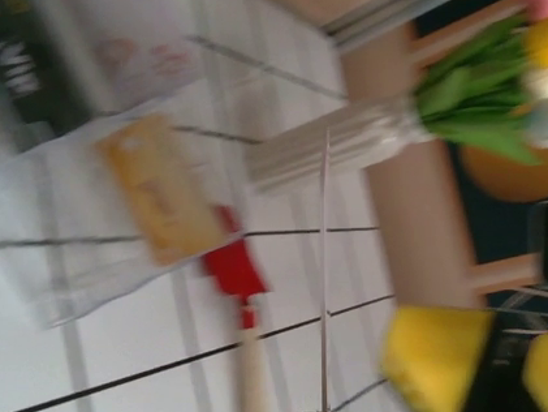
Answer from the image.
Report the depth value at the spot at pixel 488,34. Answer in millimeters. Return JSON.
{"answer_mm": 400}
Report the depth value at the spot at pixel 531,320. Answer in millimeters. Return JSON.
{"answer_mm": 669}
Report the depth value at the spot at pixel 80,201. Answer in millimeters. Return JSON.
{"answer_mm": 371}
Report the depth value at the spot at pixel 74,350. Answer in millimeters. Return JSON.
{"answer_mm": 336}
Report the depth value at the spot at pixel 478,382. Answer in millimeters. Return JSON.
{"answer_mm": 217}
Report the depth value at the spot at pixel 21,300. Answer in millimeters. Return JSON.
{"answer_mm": 320}
